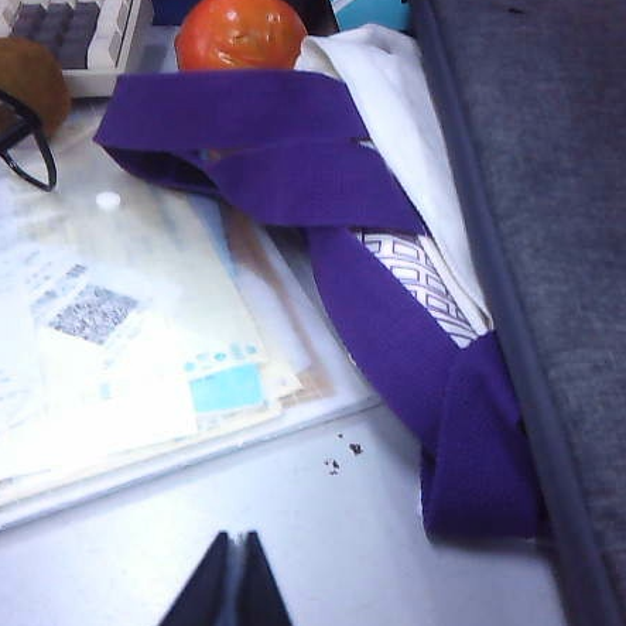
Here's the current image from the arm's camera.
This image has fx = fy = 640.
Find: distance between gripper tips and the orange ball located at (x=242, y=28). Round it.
about 32 centimetres
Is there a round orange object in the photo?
Yes, a round orange object is visible.
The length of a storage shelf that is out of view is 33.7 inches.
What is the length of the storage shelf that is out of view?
The storage shelf is 33.7 inches long.
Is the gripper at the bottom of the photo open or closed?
Nearly closed
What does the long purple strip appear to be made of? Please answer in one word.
Fabric
